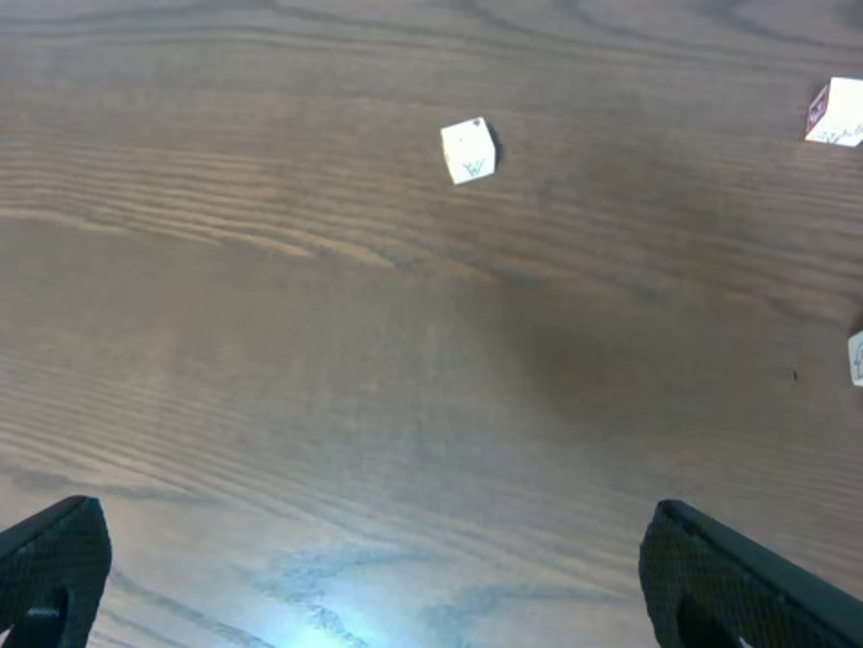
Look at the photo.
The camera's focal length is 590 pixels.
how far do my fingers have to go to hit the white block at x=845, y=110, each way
Right by 30.2 centimeters, up by 3.2 centimeters, forward by 32.0 centimeters.
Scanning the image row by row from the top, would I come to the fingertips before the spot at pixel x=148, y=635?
Yes.
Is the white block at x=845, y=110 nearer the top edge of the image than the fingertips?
Yes.
